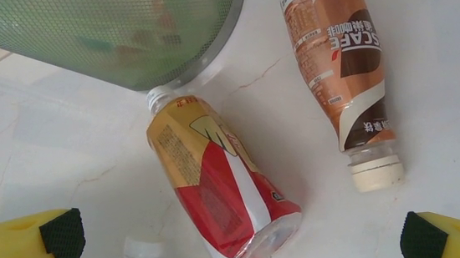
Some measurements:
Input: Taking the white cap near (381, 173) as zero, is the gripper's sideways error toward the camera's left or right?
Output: left
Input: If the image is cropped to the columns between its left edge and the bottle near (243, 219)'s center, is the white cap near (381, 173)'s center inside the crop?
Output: no
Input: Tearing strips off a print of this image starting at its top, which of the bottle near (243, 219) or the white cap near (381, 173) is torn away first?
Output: the white cap
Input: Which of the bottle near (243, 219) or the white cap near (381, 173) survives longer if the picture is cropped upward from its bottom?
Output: the white cap
